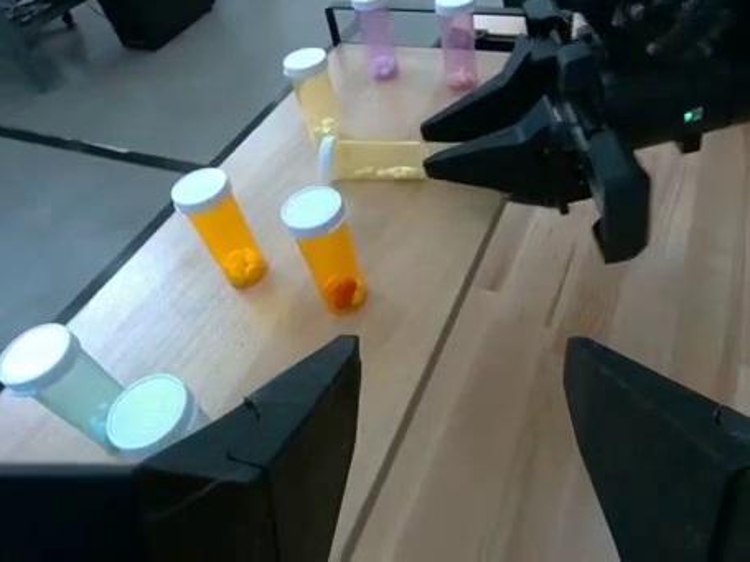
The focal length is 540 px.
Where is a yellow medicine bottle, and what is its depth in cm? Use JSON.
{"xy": [201, 193], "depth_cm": 24.2}
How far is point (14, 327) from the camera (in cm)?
164.9
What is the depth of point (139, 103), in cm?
250.4
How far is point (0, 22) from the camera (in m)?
2.65
